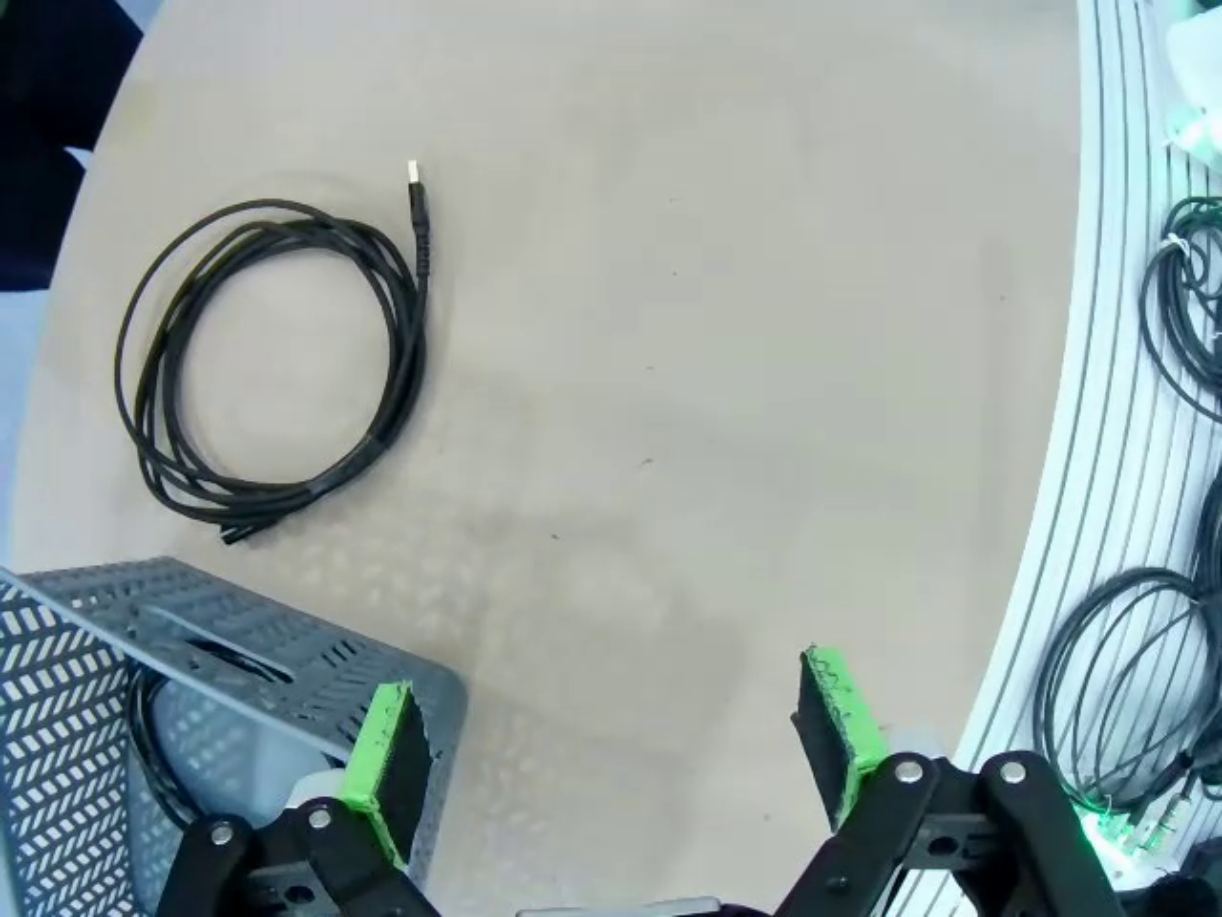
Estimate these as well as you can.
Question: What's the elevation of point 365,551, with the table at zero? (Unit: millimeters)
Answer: 0mm

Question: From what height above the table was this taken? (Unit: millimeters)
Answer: 320mm

